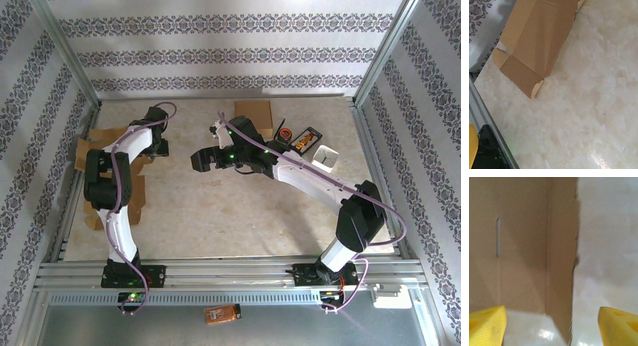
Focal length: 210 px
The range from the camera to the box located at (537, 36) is 471 millimetres.
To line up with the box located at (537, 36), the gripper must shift left.
